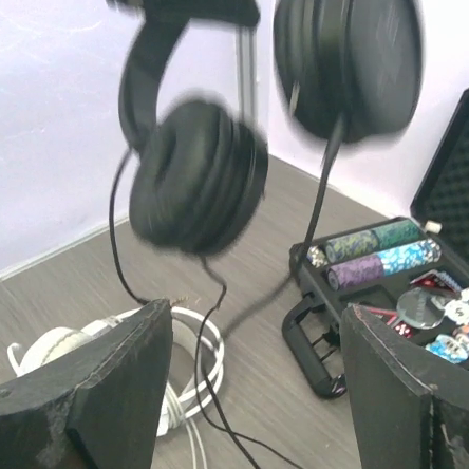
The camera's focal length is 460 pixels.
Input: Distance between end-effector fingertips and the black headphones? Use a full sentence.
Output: The black headphones are located 3.7 inches from the end effector's fingertips.
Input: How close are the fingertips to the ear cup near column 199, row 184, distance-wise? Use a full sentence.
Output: Right now, the ear cup near column 199, row 184 is 2.1 inches from the gripper tips.
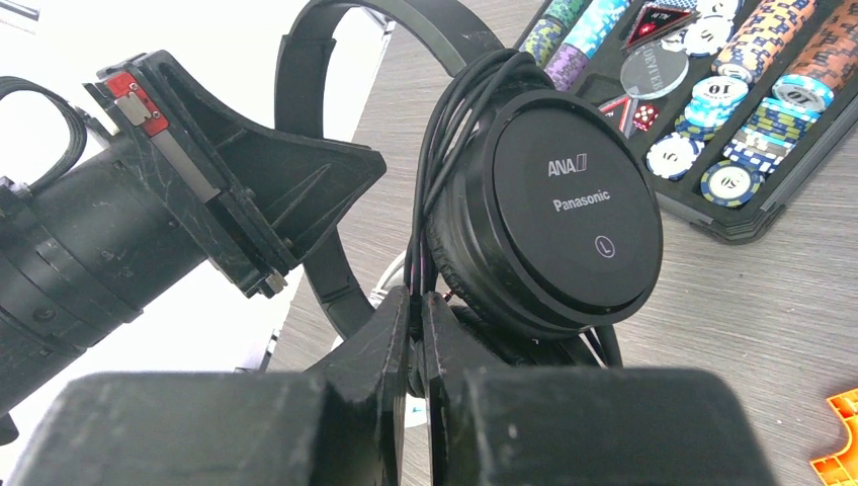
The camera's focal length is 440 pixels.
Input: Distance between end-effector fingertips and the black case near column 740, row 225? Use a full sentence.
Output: The black case is located 12.3 inches from the end effector's fingertips.
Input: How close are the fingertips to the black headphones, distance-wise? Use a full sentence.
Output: Right now, the black headphones are 1.9 inches from the gripper tips.
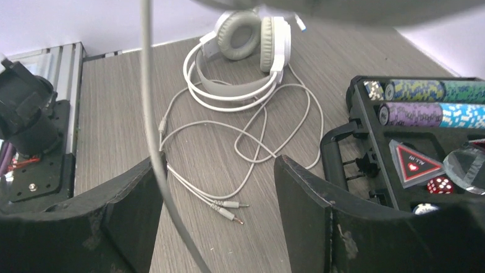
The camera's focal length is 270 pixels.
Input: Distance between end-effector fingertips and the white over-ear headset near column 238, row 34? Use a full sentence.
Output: The white over-ear headset is located 17.2 inches from the end effector's fingertips.
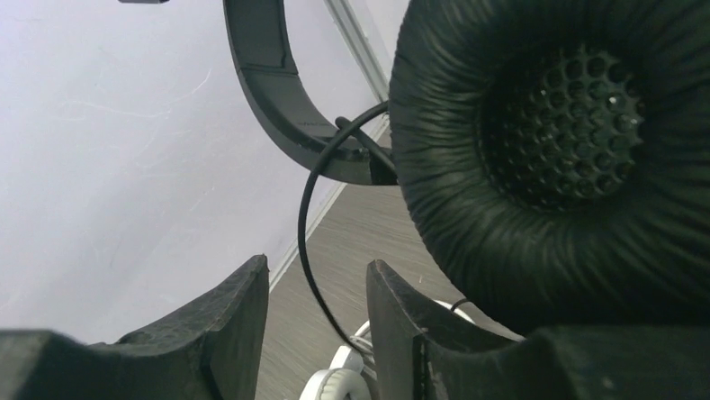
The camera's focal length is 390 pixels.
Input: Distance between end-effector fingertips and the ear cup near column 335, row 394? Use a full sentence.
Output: The ear cup near column 335, row 394 is located 11.9 inches from the end effector's fingertips.
